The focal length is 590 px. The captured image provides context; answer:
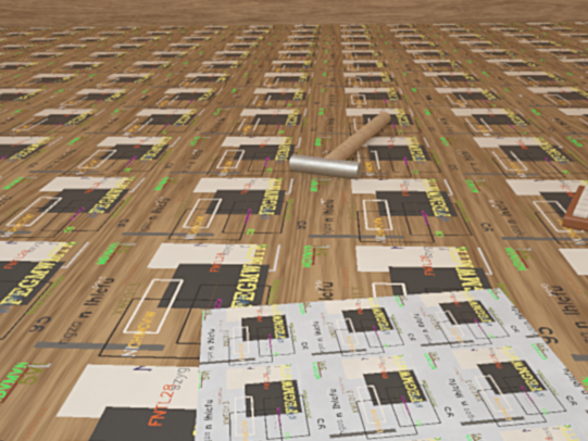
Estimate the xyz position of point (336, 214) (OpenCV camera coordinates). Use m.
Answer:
(0.056, -0.008, 0.779)

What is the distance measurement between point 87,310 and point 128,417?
168mm

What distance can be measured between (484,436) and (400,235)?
0.33 metres

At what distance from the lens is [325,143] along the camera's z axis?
1.08 meters

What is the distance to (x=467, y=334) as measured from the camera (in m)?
0.53

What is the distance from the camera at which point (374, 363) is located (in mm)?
492

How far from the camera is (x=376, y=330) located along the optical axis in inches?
21.06

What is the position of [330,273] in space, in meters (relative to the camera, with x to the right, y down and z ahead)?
(0.040, 0.056, 0.634)

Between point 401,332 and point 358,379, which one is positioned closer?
point 358,379

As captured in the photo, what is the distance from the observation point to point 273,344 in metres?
0.52

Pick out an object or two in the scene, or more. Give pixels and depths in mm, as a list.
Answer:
- hammer [342,152]: 955 mm

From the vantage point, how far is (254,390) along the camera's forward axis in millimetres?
464

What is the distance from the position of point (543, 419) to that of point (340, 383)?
0.15 metres

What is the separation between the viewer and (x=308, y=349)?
51.1cm

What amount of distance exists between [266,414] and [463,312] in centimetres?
22.4

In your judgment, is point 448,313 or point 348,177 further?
point 348,177

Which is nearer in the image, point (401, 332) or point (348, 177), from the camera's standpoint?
point (401, 332)

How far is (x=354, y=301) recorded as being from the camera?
581mm
